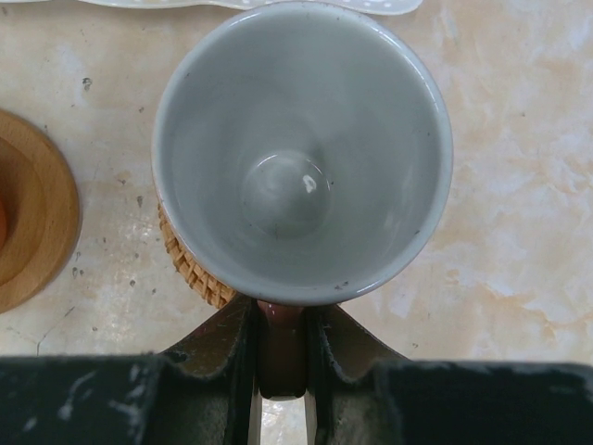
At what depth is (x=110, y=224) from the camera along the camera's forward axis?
178 mm

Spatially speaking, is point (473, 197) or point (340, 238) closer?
point (340, 238)

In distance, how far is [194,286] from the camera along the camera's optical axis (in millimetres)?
182

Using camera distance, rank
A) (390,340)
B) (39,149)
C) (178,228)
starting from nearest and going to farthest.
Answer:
(178,228) < (39,149) < (390,340)

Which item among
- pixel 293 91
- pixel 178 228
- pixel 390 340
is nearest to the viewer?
pixel 178 228

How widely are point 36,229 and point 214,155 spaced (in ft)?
0.36

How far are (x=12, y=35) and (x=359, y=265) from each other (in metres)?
0.18

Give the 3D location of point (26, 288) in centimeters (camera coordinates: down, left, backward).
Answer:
(2.8, 11.4, -16.8)

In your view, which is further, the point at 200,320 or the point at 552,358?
the point at 552,358

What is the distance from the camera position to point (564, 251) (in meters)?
0.21

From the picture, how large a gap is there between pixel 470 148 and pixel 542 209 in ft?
0.17

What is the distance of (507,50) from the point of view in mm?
211

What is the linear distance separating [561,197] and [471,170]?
0.183ft

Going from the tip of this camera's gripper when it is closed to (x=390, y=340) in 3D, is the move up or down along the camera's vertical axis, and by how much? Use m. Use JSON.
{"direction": "down", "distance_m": 0.037}

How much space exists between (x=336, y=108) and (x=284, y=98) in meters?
0.01

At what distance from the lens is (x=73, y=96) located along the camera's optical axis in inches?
6.95

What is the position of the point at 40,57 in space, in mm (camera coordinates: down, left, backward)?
(-72, 113, -174)

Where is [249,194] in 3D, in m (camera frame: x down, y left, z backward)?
(-0.009, 0.015, -0.125)

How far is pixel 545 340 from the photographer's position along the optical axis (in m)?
0.21

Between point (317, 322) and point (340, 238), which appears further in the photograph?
point (340, 238)

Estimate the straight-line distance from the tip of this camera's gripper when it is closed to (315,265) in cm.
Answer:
4.6

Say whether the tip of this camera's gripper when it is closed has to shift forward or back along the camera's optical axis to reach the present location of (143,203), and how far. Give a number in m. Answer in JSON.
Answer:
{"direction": "forward", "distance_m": 0.032}

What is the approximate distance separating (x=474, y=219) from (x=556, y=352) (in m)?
0.09

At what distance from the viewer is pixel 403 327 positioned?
200 millimetres

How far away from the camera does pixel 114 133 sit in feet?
0.59

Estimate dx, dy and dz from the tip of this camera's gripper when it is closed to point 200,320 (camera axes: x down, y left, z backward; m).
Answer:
(0.024, 0.040, -0.035)

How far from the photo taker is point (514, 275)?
8.28 inches
